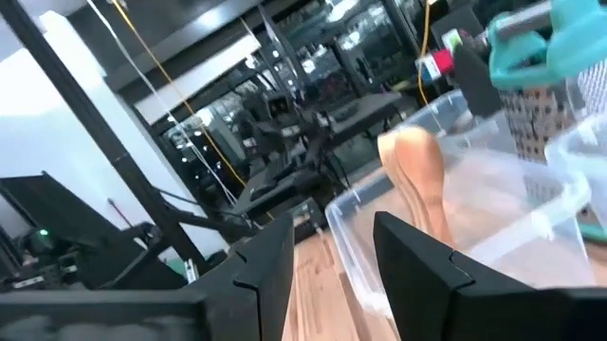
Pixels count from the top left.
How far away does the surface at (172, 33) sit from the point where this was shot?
Maybe 338.5 centimetres.

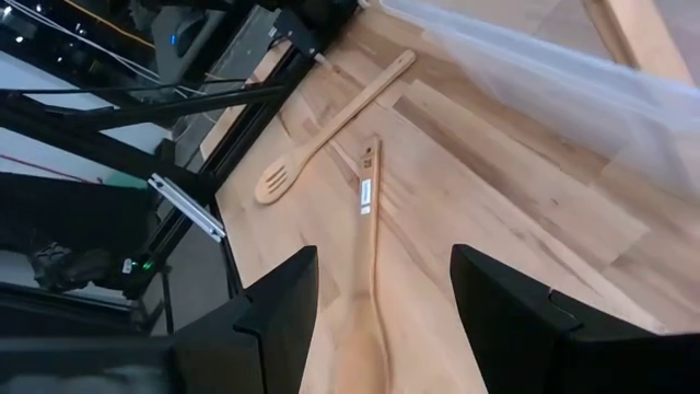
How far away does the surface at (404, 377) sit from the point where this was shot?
Maybe 30.3 centimetres.

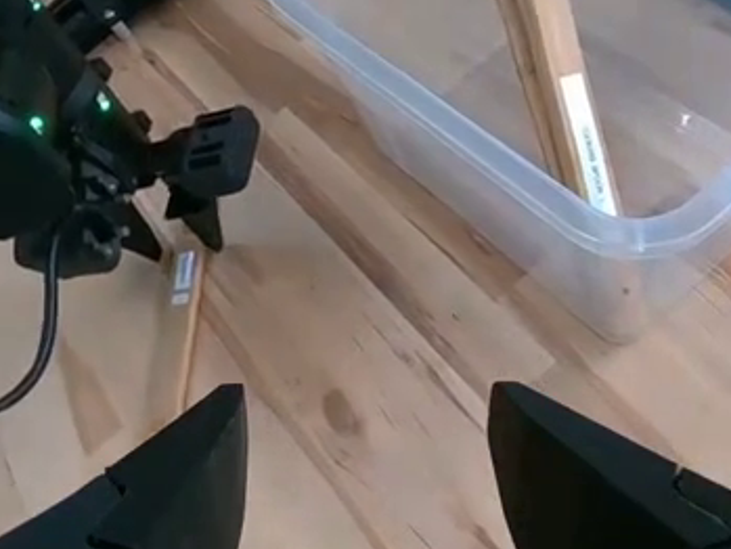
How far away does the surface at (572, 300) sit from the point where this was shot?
Maybe 38.3 centimetres.

